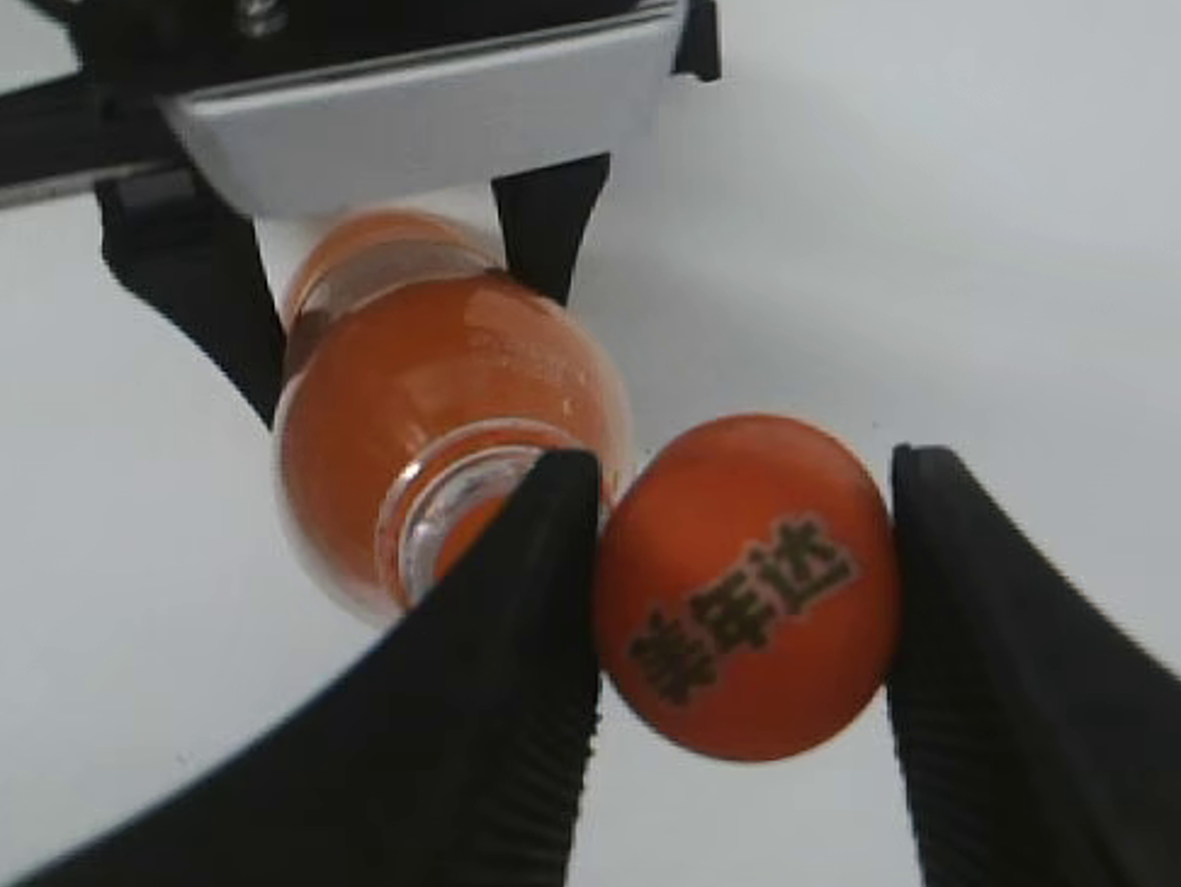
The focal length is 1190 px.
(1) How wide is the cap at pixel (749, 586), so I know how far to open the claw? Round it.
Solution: 0.03 meters
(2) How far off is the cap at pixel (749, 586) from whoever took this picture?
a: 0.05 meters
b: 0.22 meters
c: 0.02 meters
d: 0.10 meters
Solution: d
